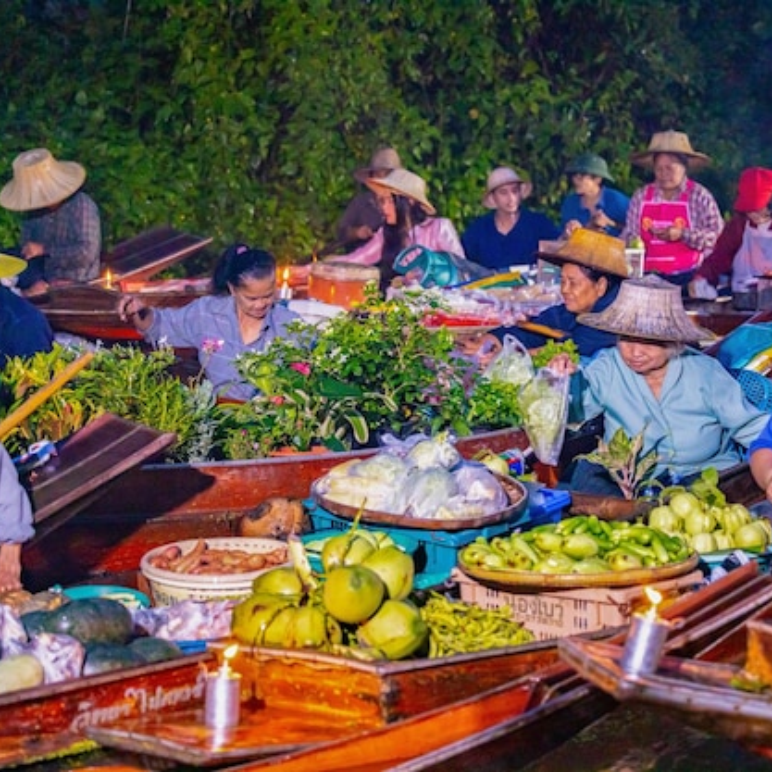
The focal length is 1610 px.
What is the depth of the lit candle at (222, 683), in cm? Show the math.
Opposite edges: (225, 646), (225, 733)
Actual size ≈ 24.8 cm
Apparent size = 733 − 646 = 87 px
Distance = focal length × actual size / apparent size = 1610 × 24.8 / 87 = 458.9 cm
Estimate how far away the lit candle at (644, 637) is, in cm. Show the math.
Opposite edges: (661, 592), (634, 676)
Actual size ≈ 24.1 cm
Apparent size = √((661 − 634)² + (676 − 592)²) = 88 px
Distance = focal length × actual size / apparent size = 1610 × 24.1 / 88 = 440.9 cm
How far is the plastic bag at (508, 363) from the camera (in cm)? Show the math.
Opposite edges: (516, 338), (488, 381)
Actual size ≈ 25.2 cm
Apparent size = √((516 − 488)² + (381 − 338)²) = 51 px
Distance = focal length × actual size / apparent size = 1610 × 25.2 / 51 = 795.5 cm
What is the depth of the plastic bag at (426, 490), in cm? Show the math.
Opposite edges: (403, 494), (454, 494)
Actual size ≈ 19.1 cm
Apparent size = 454 − 403 = 51 px
Distance = focal length × actual size / apparent size = 1610 × 19.1 / 51 = 603.0 cm
